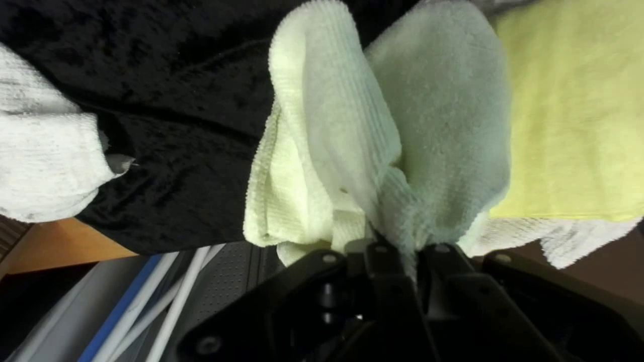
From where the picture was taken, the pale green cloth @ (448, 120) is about 15.4 cm away.
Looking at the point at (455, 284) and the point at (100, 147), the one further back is the point at (100, 147).
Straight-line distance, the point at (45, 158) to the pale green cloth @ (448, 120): 36.5 cm.
